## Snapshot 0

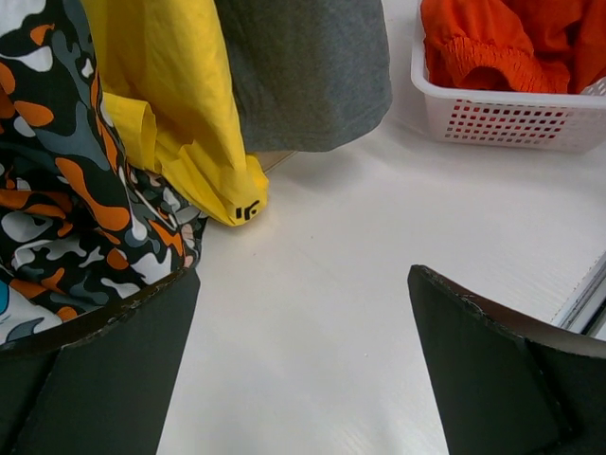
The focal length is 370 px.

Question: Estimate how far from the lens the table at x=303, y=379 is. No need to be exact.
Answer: 34 cm

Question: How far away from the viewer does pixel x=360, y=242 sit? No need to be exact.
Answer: 41 cm

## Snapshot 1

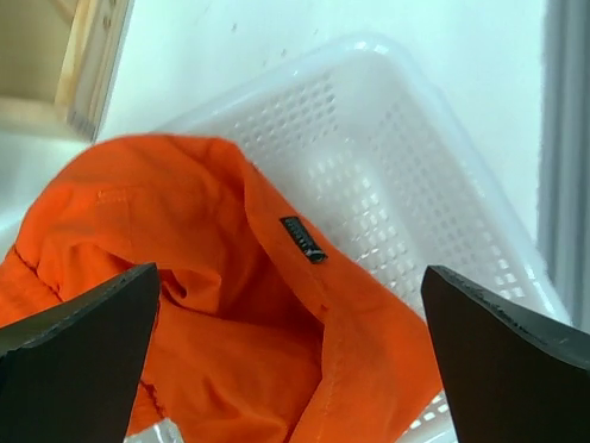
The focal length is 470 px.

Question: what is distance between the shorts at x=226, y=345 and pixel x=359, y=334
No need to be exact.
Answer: 8 cm

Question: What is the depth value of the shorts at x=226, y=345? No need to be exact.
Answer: 27 cm

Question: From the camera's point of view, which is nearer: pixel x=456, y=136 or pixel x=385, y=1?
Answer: pixel x=456, y=136

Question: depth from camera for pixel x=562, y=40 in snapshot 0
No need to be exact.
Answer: 41 cm

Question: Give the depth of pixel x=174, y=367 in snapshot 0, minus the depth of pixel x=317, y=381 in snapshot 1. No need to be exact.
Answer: -14 cm

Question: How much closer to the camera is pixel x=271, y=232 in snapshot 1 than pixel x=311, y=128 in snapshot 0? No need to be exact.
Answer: 7 cm

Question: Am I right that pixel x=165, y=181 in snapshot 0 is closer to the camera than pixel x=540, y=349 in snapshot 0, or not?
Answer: nope

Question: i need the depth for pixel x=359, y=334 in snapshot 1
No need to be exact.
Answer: 28 cm

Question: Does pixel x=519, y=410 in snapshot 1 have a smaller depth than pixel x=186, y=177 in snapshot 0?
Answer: yep

